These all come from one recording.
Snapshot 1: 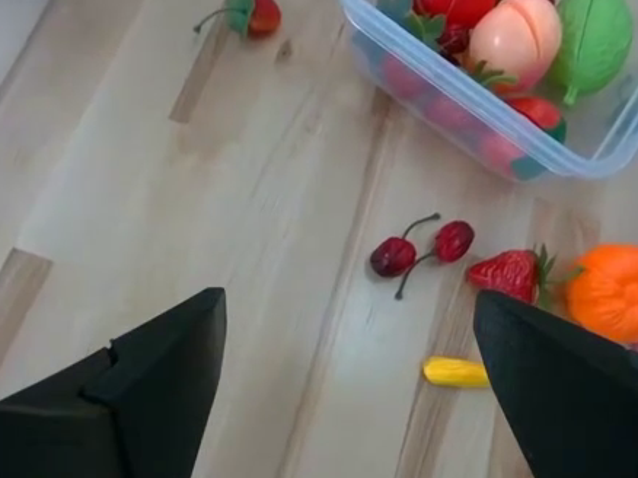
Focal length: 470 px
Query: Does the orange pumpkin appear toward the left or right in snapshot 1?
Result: Right.
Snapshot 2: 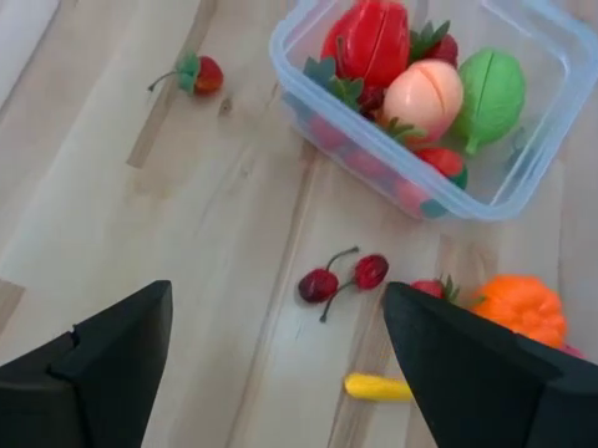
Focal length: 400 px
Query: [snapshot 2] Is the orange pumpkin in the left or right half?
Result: Right.
